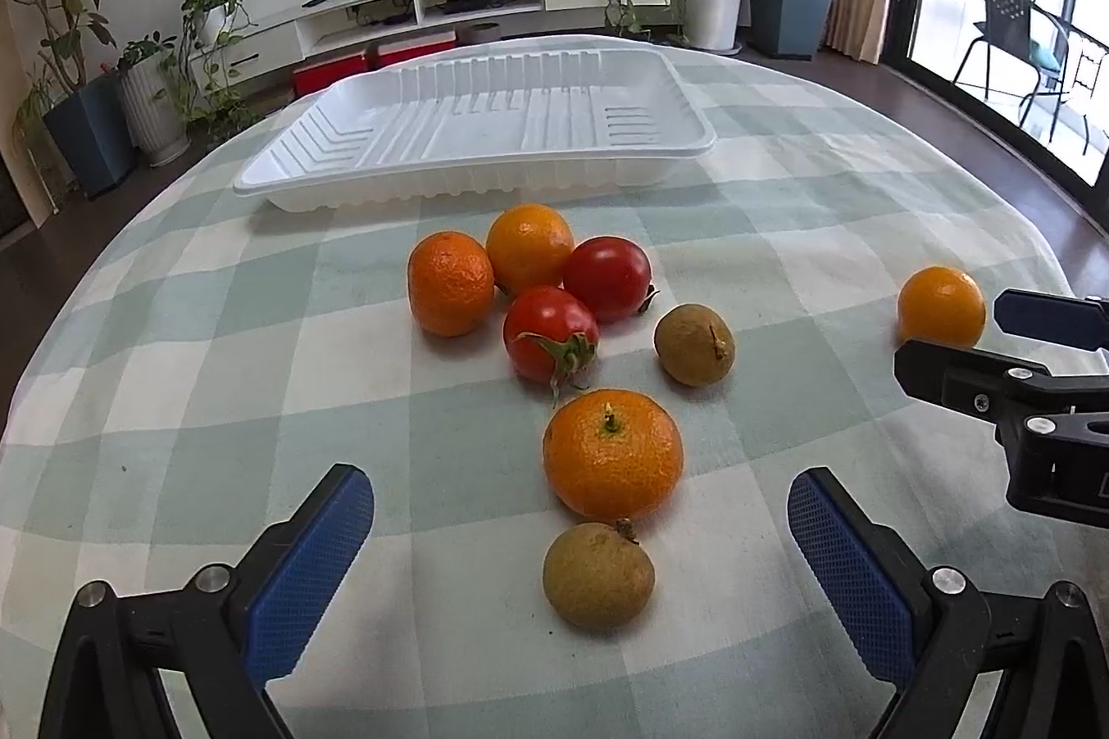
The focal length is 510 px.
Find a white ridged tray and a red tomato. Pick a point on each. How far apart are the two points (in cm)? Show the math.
White ridged tray: pixel (529, 118), depth ≈ 33.2 cm
Red tomato: pixel (606, 270), depth ≈ 18.2 cm
Difference in the image plane ≈ 13.3 cm
Depth difference = 33.2 - 18.2 = 15.0 cm
Distance = √(difference in the image plane² + depth difference²) = √(13.3² + 15.0²) = 20.0 cm
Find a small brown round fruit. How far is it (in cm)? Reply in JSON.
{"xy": [597, 577], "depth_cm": 10.5}
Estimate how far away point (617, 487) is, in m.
0.12
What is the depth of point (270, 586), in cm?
6.2
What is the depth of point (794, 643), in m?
0.11
